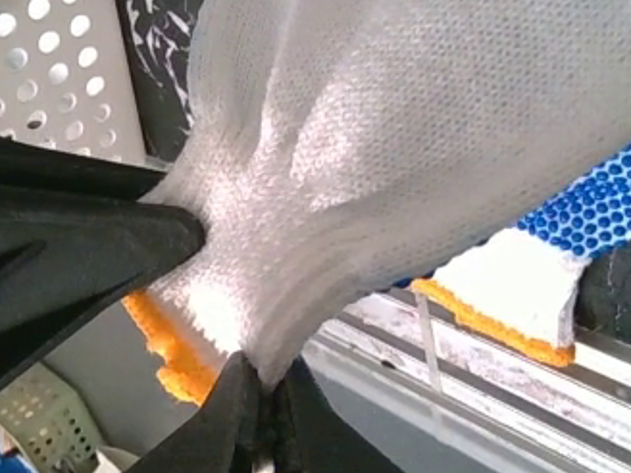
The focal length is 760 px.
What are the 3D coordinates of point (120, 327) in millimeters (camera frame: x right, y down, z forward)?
(-152, 71, 580)

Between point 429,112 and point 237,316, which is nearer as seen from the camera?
point 429,112

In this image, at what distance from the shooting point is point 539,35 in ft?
0.376

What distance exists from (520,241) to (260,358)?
119 millimetres

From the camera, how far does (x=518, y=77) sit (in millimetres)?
117

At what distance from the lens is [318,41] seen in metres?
0.143

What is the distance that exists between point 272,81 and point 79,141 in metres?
0.212

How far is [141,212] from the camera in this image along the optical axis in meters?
0.168

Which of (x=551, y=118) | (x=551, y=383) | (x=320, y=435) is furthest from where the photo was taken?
(x=551, y=383)

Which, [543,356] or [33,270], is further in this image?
[543,356]

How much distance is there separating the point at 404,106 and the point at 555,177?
26mm

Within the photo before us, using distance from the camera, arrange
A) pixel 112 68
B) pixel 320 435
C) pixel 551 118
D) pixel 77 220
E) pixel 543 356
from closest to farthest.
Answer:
pixel 320 435 → pixel 551 118 → pixel 77 220 → pixel 543 356 → pixel 112 68

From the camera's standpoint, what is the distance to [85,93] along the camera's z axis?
329 millimetres

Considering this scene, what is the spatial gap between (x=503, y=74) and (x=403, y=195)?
0.025m

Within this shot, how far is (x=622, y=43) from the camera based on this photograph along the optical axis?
4.38 inches

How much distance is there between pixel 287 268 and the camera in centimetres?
13.9

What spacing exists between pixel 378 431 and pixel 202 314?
0.227 meters

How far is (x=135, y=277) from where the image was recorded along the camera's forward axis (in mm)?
177

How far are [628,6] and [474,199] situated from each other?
1.39 inches

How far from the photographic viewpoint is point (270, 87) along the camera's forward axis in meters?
0.152

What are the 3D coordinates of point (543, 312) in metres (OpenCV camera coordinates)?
(0.069, 0.023, 0.230)

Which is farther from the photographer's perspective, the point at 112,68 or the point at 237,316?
the point at 112,68

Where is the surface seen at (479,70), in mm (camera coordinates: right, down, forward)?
(25, -26, 119)
